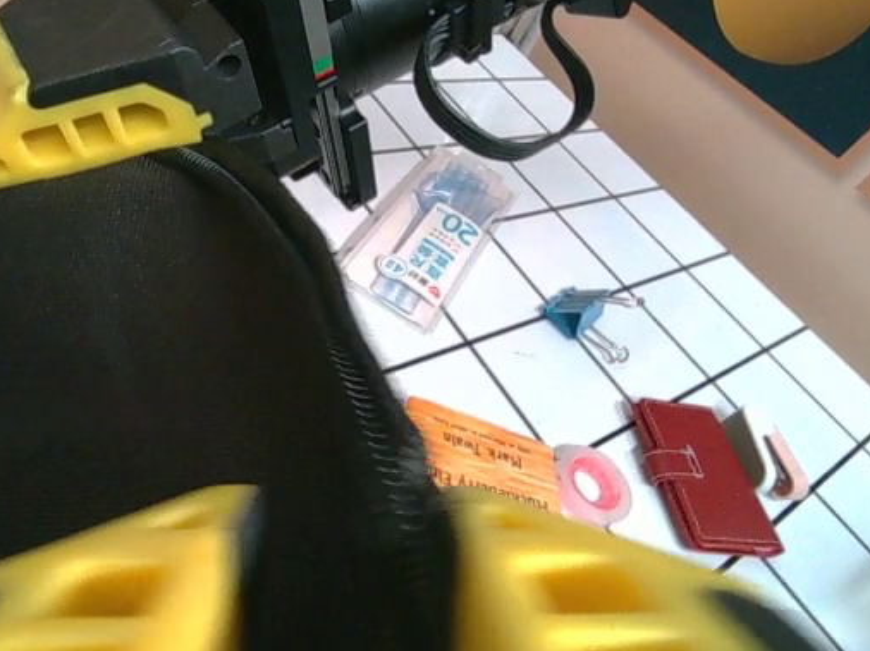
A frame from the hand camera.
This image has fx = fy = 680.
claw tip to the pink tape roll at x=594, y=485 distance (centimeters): 38.4
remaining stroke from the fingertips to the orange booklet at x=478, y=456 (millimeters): 233
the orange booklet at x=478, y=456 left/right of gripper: right
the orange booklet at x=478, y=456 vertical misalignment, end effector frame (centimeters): down 19.6
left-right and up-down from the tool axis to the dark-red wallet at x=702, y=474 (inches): right 9.4; down 9.7
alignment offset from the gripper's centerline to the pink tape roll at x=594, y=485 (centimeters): right 15.9; down 24.0
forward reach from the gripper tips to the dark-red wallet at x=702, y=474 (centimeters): 27.1
